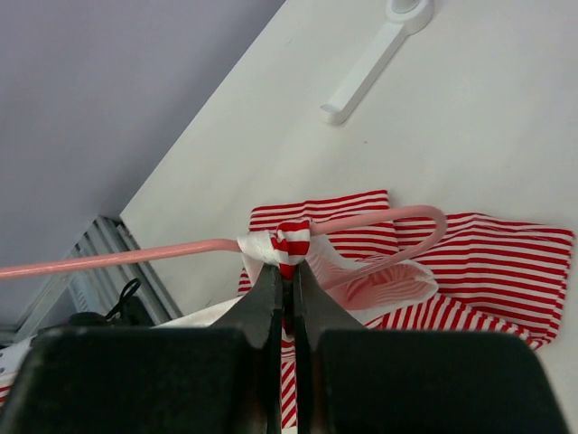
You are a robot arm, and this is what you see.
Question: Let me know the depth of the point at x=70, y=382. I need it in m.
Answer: 0.031 m or so.

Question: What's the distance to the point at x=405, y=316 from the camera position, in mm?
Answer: Somewhere near 335 mm.

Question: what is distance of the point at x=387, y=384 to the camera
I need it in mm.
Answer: Roughly 31 mm.

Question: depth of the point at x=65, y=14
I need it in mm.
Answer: Close to 472 mm.

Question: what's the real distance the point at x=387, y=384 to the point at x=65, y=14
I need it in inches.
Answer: Looks like 24.3 in.

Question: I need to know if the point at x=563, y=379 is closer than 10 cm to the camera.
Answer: No

